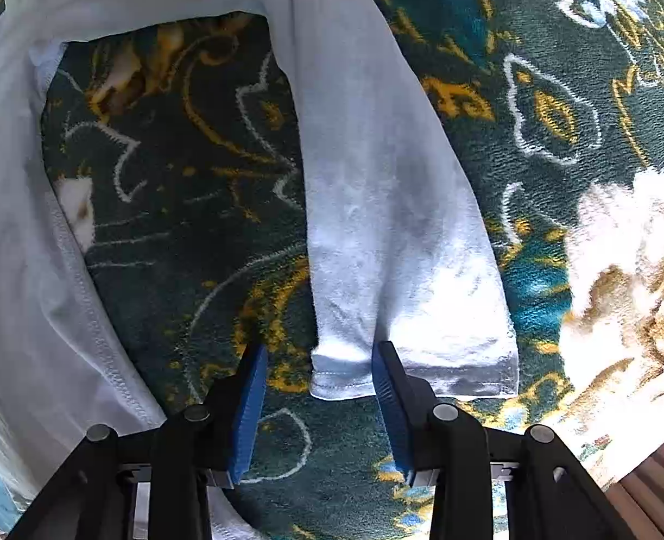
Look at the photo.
Prompt: please estimate depth for pixel (x=383, y=86)
Answer in centimetres.
Response: Along the camera's viewing axis, pixel (x=383, y=86) is 9.7 centimeters out.

Prompt: is the camera less than 20 centimeters away from pixel (x=335, y=46)
Return a boolean.
Response: true

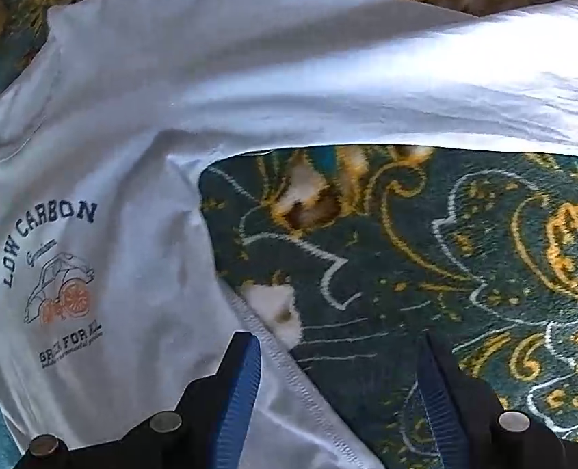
Prompt: please estimate depth for pixel (x=33, y=137)
Answer in centimetres.
Response: Along the camera's viewing axis, pixel (x=33, y=137) is 25.9 centimeters out.

Prompt: is the camera less than 40 centimeters away from pixel (x=350, y=212)
Return a boolean.
Response: true

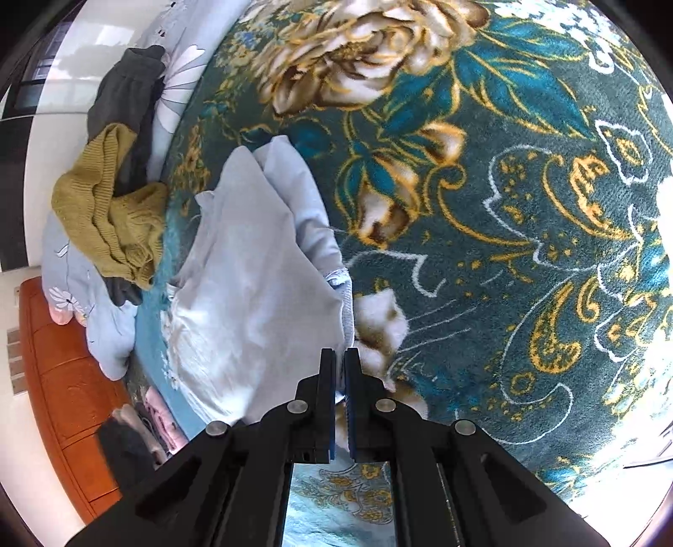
Prompt: please estimate depth for pixel (x=470, y=337)
Answer in centimetres.
Response: Along the camera's viewing axis, pixel (x=470, y=337) is 13.2 centimeters out.

Prompt: is the camera less than 7 centimeters away from pixel (x=512, y=167)
Return a boolean.
Response: false

